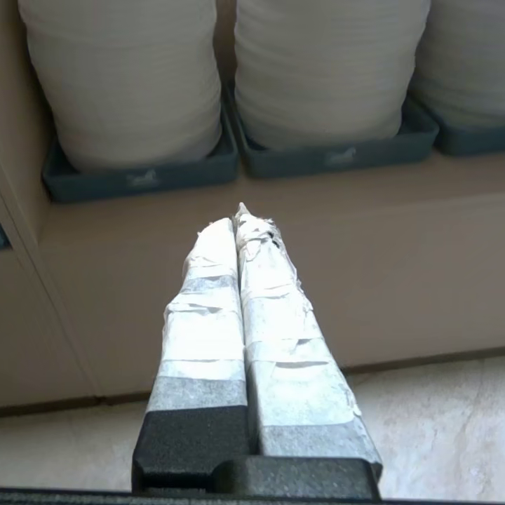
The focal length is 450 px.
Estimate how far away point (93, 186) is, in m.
0.589
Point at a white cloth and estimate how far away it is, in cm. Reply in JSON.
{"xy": [123, 55], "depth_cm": 49.6}
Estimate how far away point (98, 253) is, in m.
0.558
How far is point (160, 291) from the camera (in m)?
0.615
